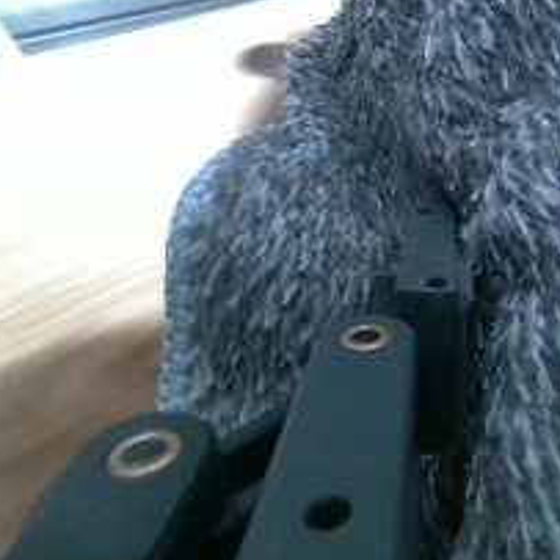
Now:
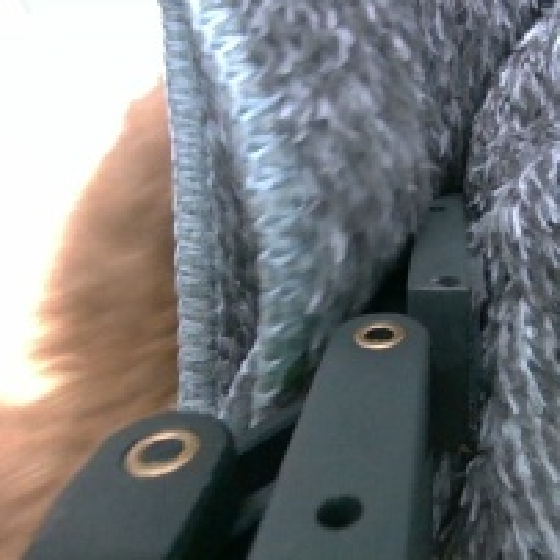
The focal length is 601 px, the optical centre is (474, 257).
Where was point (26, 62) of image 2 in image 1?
[75, 59]
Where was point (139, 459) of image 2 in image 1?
on the gripper
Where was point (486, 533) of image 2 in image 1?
moved
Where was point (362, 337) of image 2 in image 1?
on the gripper
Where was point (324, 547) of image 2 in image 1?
on the gripper
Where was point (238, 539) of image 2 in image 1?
on the gripper
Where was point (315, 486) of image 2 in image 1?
on the gripper
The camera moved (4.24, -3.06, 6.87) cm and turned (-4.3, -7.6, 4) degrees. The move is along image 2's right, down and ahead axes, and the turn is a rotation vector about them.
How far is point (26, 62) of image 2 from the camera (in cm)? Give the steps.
In image 1: (75, 59)
Lens distortion: too large to triangulate
Estimated depth ≈ 35.1 cm
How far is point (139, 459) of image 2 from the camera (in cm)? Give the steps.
In image 1: it moves with the camera, so can't triangulate
Estimated depth ≈ 6.0 cm
